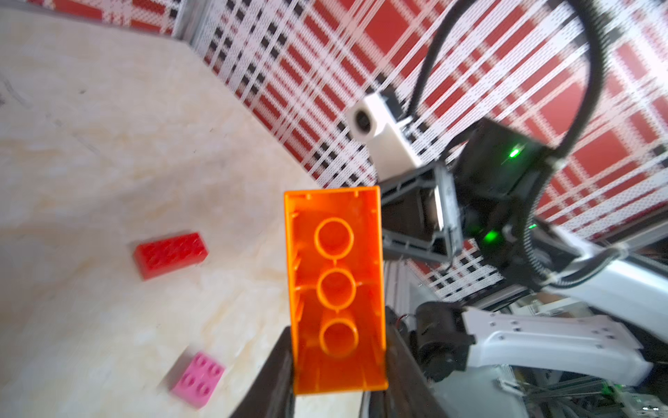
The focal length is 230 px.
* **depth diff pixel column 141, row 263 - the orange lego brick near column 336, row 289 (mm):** 161
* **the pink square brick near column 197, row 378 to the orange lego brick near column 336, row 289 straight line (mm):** 219
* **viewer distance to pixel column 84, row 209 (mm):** 246
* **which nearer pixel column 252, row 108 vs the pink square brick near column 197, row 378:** pink square brick near column 197, row 378
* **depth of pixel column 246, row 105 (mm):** 630
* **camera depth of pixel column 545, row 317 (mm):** 349
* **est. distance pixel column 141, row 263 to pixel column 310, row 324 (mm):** 253
